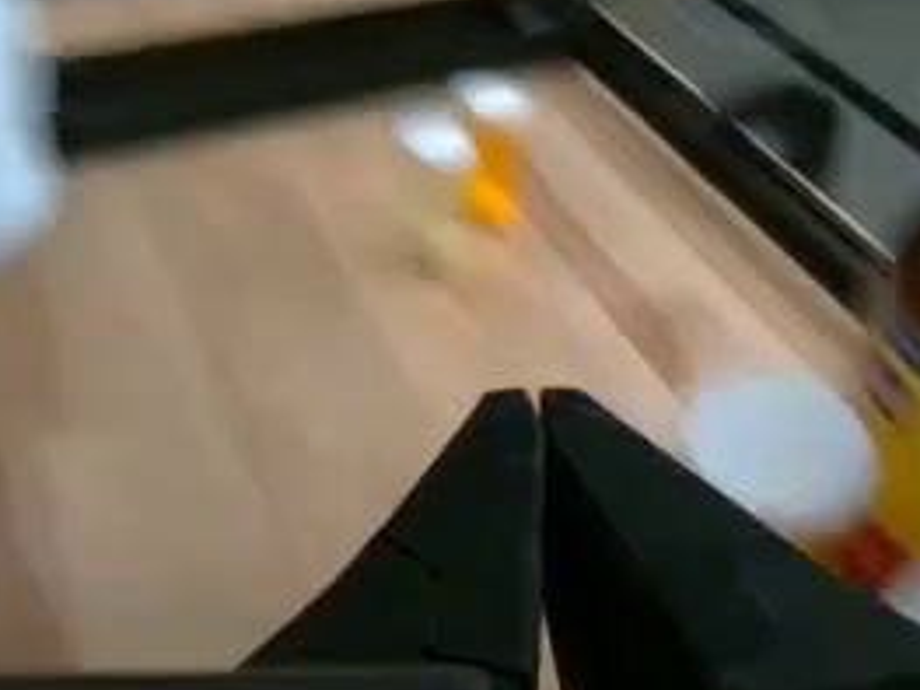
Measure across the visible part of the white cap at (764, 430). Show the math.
Physical size ≈ 4.4 cm
Opposite edges: (702, 386), (864, 503)
Size in pixels = sqrt((864 - 702)^2 + (503 - 386)^2) = 200 px
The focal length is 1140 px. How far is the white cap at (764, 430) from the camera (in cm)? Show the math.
Distance from the camera = focal length * physical size / size in pixels = 1140 * 4.4 / 200 = 25.1 cm
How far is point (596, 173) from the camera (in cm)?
54.9
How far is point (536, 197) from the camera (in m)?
0.531
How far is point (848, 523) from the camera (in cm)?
25.1
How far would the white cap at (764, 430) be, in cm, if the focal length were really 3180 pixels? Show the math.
Distance from the camera = focal length * physical size / size in pixels = 3180 * 4.4 / 200 = 70.0 cm
